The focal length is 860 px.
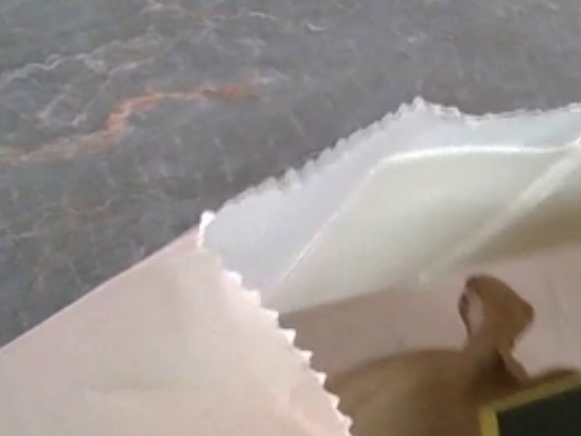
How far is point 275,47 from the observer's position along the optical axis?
455 millimetres

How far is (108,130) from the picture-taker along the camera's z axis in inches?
15.61

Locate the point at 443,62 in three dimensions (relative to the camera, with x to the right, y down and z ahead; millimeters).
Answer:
(88, -88, 504)

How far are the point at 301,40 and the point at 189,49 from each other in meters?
0.06

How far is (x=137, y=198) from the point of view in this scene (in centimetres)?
38.9

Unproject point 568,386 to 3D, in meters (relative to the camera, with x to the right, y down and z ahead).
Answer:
(0.044, 0.026, 0.131)

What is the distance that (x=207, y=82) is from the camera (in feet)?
1.41

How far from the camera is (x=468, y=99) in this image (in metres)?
0.50

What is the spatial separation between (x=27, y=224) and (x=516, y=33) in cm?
32.4

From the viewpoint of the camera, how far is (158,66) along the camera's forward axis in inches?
16.57

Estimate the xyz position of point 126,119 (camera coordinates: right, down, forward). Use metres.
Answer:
(-0.073, -0.043, 0.402)

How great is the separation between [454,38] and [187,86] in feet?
0.58

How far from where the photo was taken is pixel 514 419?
14.4 cm

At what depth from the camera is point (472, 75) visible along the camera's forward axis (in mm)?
510

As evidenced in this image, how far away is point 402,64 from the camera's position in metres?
0.49

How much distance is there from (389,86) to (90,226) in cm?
18.8
